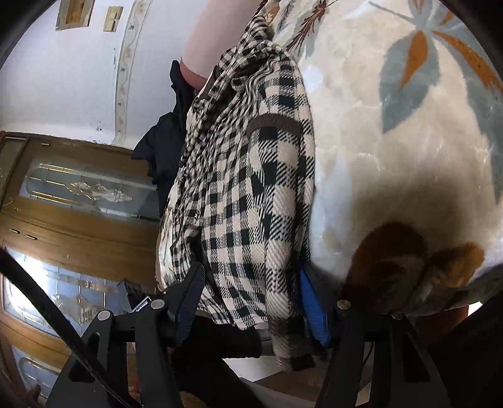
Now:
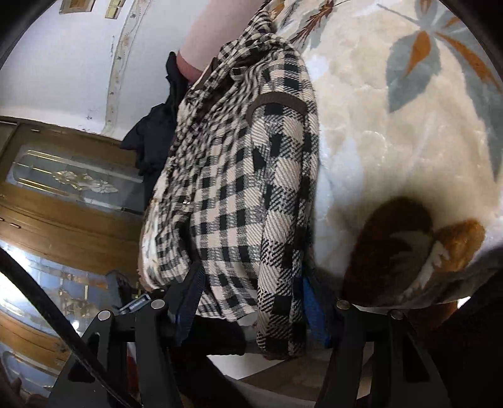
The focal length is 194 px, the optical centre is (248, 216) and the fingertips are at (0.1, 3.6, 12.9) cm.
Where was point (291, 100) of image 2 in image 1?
[286, 122]
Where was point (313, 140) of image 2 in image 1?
[308, 164]
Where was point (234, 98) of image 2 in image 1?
[236, 109]
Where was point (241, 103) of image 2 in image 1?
[243, 116]
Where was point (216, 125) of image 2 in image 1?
[221, 138]
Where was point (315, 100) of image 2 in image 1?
[311, 118]
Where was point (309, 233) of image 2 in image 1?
[305, 255]
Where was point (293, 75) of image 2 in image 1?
[289, 90]
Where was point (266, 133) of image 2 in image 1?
[261, 161]
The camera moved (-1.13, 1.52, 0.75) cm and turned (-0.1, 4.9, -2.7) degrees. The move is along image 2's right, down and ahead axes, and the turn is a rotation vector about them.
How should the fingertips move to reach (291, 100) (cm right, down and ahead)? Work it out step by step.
In image 1: (286, 122)
Lens distortion: too large to triangulate
Estimated depth ≈ 11.2 cm
Right of the camera ≈ 2.9 cm
Down from the camera ≈ -7.8 cm
Offset = (right, down, depth) − fingertips = (2.9, -7.8, 11.2) − (0.1, 3.6, 12.9) = (2.8, -11.4, -1.7) cm
Would closing now pinch that exact spot? no
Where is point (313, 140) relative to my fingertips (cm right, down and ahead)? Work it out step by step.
In image 1: (308, 164)
Lens distortion: too large to triangulate
Estimated depth ≈ 11.0 cm
Right of the camera ≈ 4.0 cm
Down from the camera ≈ -4.7 cm
Offset = (right, down, depth) − fingertips = (4.0, -4.7, 11.0) − (0.1, 3.6, 12.9) = (3.9, -8.3, -1.9) cm
Would closing now pinch that exact spot? no
